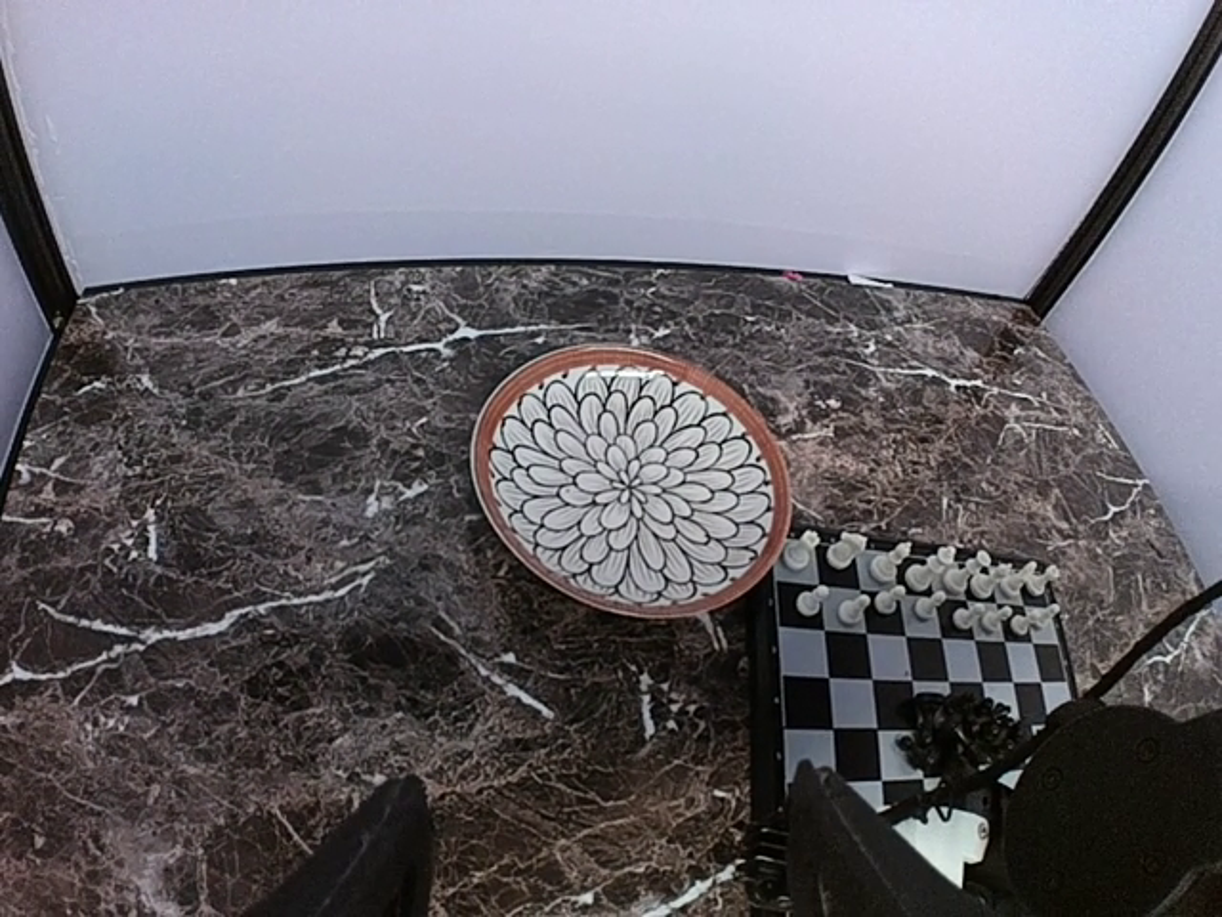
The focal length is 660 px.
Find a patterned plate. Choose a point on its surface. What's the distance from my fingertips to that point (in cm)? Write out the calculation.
Where the fingertips would meet: at (610, 808), depth ≈ 9.2 cm
Patterned plate: at (634, 482), depth ≈ 43.1 cm
Forward = object depth − fingertip depth = 43.1 − 9.2 = 33.9 cm
Right of the fingertips ≈ 2.4 cm
Down from the fingertips ≈ -4.0 cm
Straight-line distance = √(forward² + right² + down²) = √(33.9² + 2.4² + (-4.0)²) = 34.2 cm
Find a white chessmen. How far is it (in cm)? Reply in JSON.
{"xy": [808, 600], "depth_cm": 38.5}
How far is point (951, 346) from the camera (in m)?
0.63
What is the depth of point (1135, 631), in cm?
45.0
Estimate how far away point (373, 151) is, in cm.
47.1
